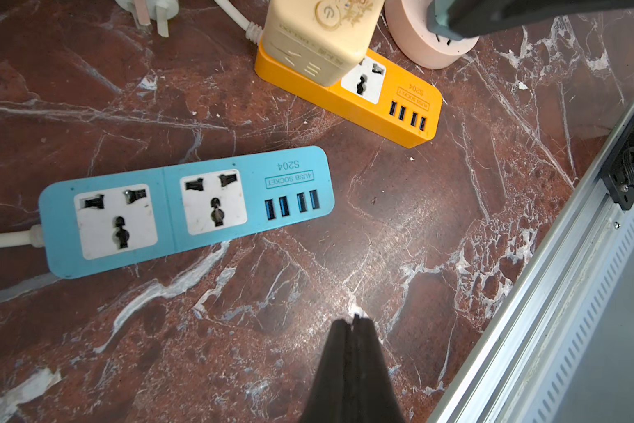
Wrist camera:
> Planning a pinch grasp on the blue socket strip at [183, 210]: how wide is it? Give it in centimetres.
4.8 cm.
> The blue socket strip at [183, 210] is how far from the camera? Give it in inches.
6.5 in.
